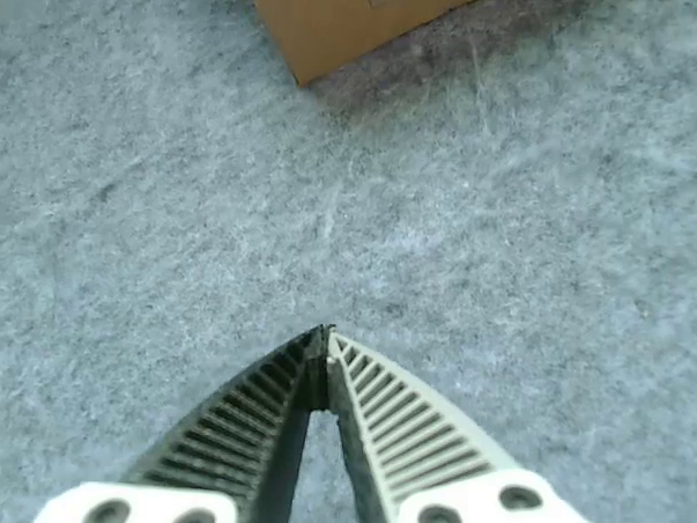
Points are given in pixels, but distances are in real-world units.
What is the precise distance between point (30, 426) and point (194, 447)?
0.404ft

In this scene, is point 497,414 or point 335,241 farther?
point 335,241

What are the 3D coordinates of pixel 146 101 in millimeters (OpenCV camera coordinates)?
(-78, -62, 204)

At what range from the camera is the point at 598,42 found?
164 mm

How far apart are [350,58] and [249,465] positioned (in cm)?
14.5

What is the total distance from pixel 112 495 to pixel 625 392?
12.1cm

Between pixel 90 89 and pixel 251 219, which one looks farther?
pixel 90 89

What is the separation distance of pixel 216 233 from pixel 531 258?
0.336ft

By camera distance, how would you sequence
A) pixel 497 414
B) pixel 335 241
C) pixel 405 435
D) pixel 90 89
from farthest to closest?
pixel 90 89 > pixel 335 241 > pixel 497 414 > pixel 405 435

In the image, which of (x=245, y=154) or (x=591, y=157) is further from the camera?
(x=245, y=154)

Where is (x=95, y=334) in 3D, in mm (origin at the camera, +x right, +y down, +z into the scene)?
(-86, 25, 180)

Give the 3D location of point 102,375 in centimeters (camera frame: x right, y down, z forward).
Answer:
(-8.1, 3.8, 17.5)

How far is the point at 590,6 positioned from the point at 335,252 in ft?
0.377

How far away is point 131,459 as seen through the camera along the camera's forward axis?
164 mm

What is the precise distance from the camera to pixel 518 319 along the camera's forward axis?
0.481 ft

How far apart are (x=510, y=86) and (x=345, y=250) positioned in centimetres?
7.5

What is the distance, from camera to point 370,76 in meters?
0.181

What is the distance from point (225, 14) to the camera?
0.207 meters

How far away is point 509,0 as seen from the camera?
0.176 m

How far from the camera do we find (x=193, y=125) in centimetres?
19.5

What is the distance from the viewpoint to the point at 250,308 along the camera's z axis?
6.62 inches

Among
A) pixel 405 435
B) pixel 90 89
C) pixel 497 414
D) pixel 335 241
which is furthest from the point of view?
pixel 90 89

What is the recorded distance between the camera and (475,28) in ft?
0.579
